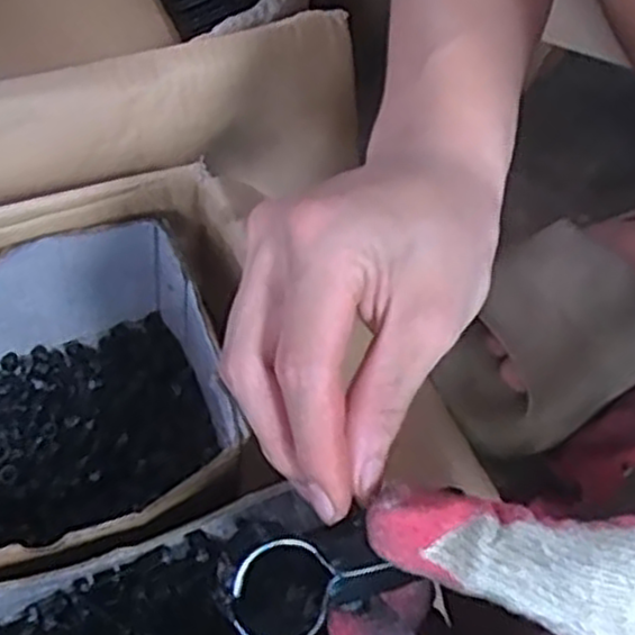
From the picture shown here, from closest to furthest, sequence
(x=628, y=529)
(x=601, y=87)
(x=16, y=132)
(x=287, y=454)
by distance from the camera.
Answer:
1. (x=628, y=529)
2. (x=287, y=454)
3. (x=16, y=132)
4. (x=601, y=87)

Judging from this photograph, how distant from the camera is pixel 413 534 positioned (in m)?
0.25

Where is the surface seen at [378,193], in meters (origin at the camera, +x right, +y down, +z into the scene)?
(0.019, -0.040, 0.264)

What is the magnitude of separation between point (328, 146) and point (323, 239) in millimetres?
320

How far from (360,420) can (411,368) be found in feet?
0.08

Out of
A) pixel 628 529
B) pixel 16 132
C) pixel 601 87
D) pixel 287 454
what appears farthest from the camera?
pixel 601 87

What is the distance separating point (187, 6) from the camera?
60.9 centimetres

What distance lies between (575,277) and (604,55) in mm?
191

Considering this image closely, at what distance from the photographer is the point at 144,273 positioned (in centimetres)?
47.8

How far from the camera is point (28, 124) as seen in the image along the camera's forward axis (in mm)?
458

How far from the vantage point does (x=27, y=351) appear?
49.3cm

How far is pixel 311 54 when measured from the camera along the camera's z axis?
51.9 cm

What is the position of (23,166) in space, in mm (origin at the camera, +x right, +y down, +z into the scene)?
(-177, -90, 470)

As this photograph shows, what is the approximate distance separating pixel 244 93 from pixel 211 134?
0.109 feet

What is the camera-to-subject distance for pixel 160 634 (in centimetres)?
42.3

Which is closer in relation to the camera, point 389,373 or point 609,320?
point 389,373

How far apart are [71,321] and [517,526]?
1.070ft

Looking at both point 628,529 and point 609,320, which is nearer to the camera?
point 628,529

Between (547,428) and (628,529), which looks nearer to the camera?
(628,529)

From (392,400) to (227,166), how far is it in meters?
0.30

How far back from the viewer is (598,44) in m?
0.58

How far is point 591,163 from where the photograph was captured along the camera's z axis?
2.200 feet

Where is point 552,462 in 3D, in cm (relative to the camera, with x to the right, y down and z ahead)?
(13.2, 8.0, 49.7)
